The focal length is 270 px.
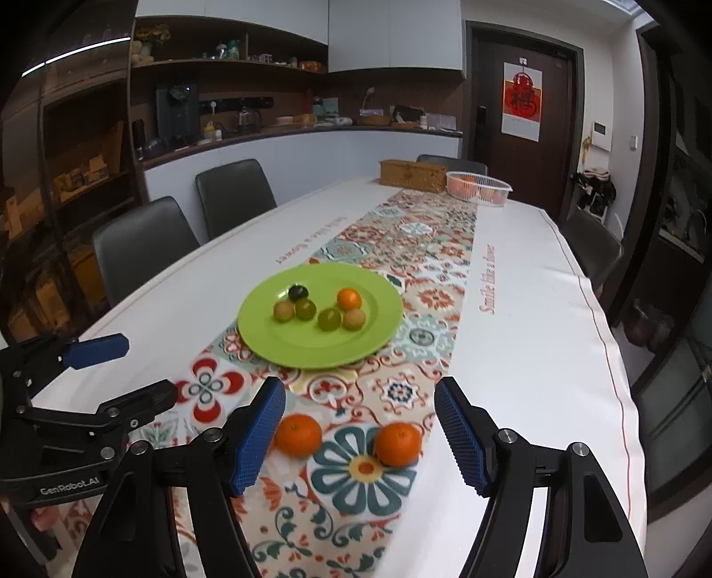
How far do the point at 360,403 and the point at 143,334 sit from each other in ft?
1.17

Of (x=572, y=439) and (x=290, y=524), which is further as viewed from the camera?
(x=572, y=439)

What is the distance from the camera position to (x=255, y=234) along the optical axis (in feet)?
2.04

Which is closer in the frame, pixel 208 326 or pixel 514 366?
pixel 514 366

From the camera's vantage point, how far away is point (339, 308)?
377 millimetres

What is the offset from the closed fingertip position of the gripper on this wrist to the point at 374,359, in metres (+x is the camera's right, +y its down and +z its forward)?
(0.015, 0.024, 0.183)

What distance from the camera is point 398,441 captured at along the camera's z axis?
19.8cm

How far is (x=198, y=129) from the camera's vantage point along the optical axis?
3.580 ft

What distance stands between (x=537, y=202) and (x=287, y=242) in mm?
2268

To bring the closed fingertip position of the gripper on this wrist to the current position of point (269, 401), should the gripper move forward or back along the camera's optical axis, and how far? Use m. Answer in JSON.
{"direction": "back", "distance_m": 0.028}

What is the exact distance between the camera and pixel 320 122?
1.91 m

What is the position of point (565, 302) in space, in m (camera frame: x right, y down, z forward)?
(0.378, -0.007, 0.401)

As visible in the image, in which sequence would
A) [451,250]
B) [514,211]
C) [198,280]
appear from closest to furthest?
[198,280]
[451,250]
[514,211]

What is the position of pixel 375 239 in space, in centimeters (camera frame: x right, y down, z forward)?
(3.3, -14.4, 57.9)

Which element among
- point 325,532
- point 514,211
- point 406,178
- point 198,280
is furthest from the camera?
point 406,178

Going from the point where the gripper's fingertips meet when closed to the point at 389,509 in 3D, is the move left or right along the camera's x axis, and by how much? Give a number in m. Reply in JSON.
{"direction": "right", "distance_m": 0.023}

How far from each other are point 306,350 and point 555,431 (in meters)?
0.30

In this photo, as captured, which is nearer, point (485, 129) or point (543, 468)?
point (543, 468)

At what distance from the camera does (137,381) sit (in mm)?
262

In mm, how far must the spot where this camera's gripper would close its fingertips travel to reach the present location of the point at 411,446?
108

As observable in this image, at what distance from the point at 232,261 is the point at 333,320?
0.31 m

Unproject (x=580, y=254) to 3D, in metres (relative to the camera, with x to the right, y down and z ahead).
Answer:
(0.583, -0.135, 0.543)

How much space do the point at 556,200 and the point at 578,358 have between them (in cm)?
225.3

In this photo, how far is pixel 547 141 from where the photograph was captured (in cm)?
154.9

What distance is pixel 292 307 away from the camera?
0.35 m

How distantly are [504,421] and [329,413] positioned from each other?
0.18m

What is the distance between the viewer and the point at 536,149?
1.64 metres
